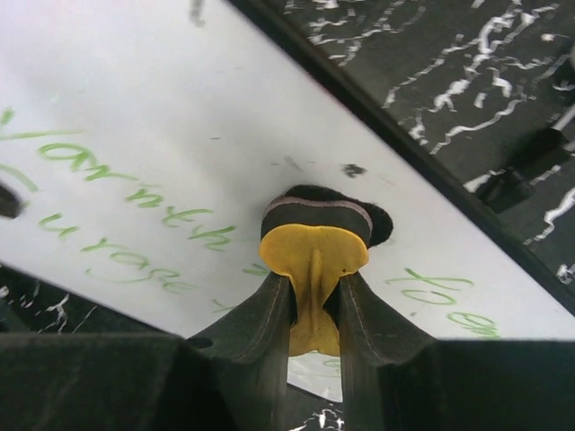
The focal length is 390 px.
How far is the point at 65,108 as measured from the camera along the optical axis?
0.121 meters

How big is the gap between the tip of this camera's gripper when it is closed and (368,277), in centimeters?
3.1

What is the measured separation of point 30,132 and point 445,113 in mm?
255

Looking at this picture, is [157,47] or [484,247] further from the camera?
[484,247]

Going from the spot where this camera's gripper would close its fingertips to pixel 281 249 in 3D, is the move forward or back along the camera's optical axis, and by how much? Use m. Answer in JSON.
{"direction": "back", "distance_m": 0.028}

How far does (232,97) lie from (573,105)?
29.2 centimetres

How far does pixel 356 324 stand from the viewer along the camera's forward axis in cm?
8.4

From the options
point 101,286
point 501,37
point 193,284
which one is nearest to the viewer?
point 193,284

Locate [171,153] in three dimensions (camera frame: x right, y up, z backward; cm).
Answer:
(-3.6, 2.0, -12.6)

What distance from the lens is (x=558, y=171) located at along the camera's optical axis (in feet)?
0.940

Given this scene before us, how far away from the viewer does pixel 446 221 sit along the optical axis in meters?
0.127

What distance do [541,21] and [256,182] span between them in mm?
278

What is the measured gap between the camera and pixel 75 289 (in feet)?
0.737

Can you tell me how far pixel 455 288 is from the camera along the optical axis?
15.5cm

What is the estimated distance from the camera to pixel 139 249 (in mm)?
177

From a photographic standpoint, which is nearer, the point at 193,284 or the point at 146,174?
the point at 146,174

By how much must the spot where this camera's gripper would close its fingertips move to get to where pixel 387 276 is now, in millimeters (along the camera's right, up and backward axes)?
(36, -6, -7)

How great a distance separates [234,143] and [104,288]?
142 millimetres

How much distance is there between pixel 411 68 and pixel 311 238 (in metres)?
0.213

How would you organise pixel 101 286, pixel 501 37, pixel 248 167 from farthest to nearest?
pixel 501 37 > pixel 101 286 > pixel 248 167

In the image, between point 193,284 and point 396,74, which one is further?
point 396,74

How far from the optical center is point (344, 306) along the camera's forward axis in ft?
0.323

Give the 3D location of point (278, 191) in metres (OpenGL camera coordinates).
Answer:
(-0.003, 0.008, -0.130)

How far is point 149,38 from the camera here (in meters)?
0.096

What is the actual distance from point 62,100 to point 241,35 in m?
0.062

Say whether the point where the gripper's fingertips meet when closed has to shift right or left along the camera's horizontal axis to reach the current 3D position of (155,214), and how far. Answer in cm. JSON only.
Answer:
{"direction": "left", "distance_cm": 5.5}

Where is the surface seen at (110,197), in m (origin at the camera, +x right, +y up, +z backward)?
(-0.066, 0.007, -0.151)
